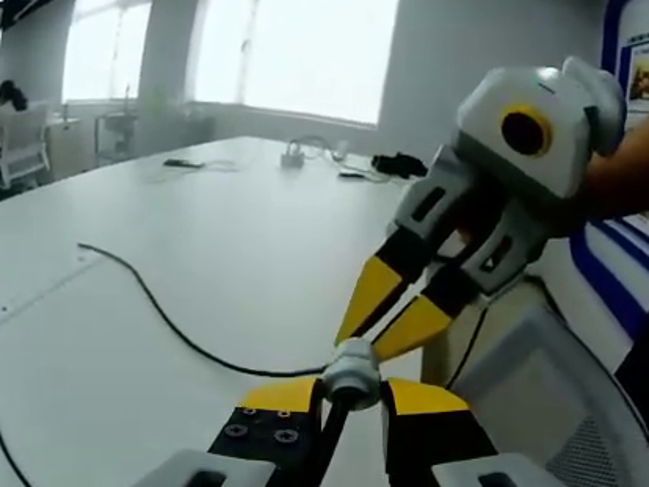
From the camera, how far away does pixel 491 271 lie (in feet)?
0.509

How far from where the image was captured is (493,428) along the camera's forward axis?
272 mm

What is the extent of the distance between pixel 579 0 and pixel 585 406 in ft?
9.214

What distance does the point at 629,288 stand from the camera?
43.85 inches

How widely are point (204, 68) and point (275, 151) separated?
5.167 feet

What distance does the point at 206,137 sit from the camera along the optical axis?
273.0 cm

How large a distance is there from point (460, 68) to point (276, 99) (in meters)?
1.440

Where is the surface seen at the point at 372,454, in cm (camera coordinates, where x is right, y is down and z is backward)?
(4.4, 21.6, -28.6)

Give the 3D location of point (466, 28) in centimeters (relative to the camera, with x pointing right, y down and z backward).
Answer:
(96.8, -150.6, -181.0)

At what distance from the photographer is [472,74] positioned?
1921 mm

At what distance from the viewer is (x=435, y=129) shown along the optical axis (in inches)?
84.83

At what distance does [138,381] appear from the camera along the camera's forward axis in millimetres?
320

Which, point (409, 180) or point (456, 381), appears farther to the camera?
point (409, 180)

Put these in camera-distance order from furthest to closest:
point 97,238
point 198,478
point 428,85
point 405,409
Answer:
point 428,85 > point 97,238 > point 405,409 > point 198,478

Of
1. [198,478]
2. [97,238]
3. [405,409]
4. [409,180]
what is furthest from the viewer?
[409,180]

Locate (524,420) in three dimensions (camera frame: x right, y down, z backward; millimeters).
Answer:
(188, 175, -244)

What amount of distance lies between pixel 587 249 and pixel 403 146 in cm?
147.0

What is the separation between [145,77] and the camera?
8.862ft

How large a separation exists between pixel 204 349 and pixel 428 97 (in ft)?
7.327

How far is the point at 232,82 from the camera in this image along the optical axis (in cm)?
254.2

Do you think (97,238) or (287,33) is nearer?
(97,238)

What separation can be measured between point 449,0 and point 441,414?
8.465ft

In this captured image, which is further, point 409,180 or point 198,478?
point 409,180
